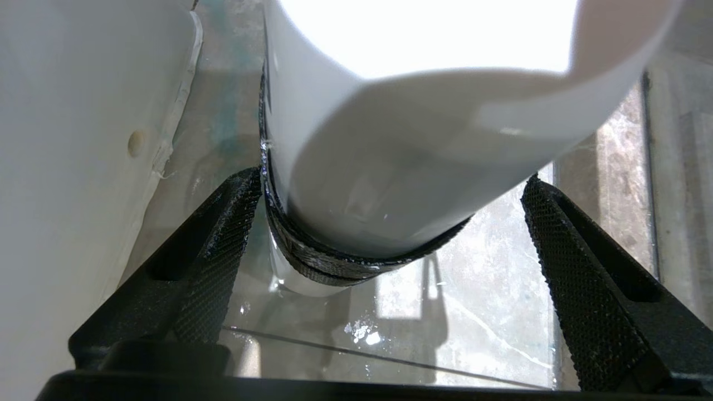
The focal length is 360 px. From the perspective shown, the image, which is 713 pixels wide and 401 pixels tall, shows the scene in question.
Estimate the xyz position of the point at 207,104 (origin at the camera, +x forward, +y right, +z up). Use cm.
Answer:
(28.2, -11.8, 7.7)

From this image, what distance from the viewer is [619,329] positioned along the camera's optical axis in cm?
7.5

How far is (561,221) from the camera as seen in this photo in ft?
0.32

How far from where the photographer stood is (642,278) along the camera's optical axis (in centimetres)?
8.3

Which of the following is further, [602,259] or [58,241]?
[58,241]

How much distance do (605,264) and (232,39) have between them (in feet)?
1.02

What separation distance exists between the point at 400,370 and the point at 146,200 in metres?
0.22

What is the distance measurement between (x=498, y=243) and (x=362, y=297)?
12.8cm

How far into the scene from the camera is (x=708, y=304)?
11.46 inches

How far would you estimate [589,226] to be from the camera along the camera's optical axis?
0.10 m

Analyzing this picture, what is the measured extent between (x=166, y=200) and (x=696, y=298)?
422 mm

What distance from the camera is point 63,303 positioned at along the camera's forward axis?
0.19 meters

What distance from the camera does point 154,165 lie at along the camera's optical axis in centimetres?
25.4

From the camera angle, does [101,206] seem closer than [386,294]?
Yes

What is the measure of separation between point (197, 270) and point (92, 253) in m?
0.17

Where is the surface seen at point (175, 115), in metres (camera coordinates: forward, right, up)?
(0.271, -0.138, 0.066)

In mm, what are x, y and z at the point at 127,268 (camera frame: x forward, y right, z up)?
(237, -153, -44)

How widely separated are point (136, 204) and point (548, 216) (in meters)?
0.25

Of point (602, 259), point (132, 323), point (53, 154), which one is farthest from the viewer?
point (53, 154)

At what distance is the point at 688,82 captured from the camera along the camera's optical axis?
0.35 meters

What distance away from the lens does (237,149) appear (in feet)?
0.91

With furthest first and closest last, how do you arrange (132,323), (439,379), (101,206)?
(439,379) > (101,206) > (132,323)

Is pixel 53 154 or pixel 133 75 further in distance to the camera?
pixel 133 75
